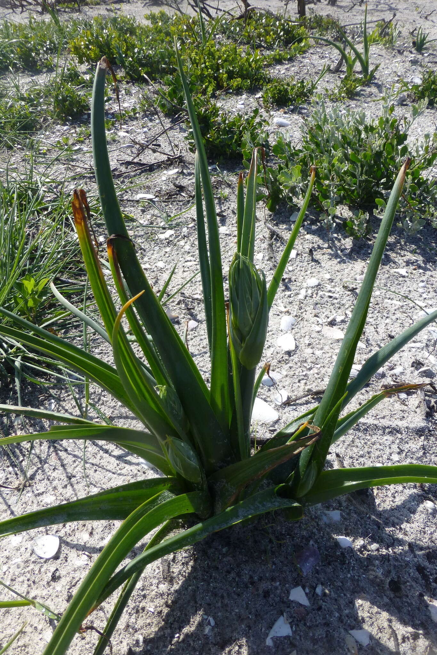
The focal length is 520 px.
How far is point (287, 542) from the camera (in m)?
0.543
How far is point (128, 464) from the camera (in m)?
0.640
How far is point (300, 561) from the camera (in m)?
0.531
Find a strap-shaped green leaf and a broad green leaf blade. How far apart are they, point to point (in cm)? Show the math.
Strap-shaped green leaf: pixel (214, 267), depth ≈ 45.4 cm
Broad green leaf blade: pixel (150, 303), depth ≈ 42.5 cm
Difference in the image plane ≈ 6.1 cm
Depth difference = 45.4 - 42.5 = 2.9 cm
Distance = √(difference in the image plane² + depth difference²) = √(6.1² + 2.9²) = 6.8 cm
